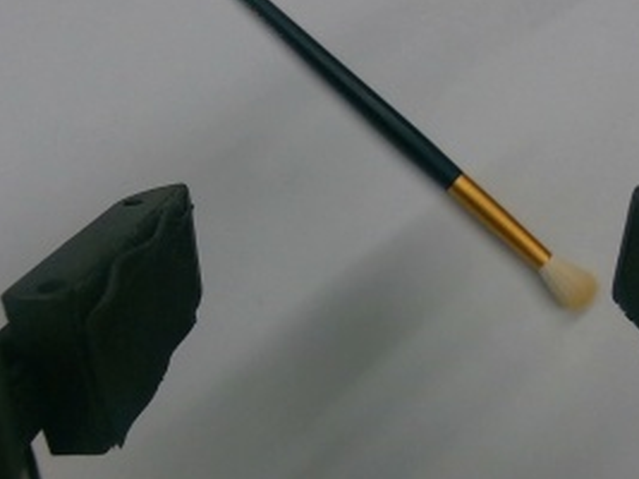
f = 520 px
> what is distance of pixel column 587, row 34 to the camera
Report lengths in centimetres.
16
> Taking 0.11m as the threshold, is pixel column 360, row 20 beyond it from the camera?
yes
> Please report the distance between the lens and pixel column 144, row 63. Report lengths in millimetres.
164
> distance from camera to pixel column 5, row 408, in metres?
0.06
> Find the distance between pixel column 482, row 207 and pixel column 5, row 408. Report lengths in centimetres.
12
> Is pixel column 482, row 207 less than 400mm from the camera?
yes
